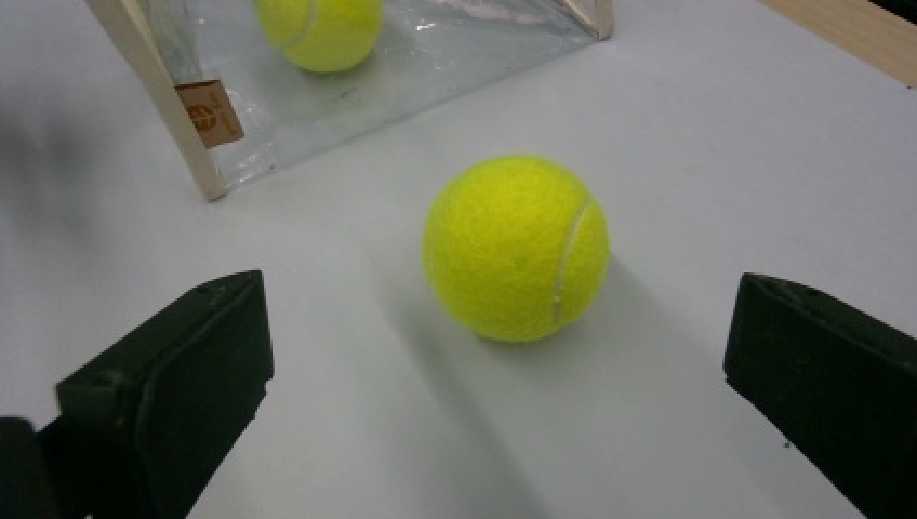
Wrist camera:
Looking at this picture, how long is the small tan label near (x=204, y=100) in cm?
about 2.8 centimeters
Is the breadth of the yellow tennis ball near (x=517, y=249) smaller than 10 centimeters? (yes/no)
yes
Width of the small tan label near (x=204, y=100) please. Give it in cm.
about 1.8 centimeters
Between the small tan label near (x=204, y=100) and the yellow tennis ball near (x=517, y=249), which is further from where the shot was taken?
the small tan label
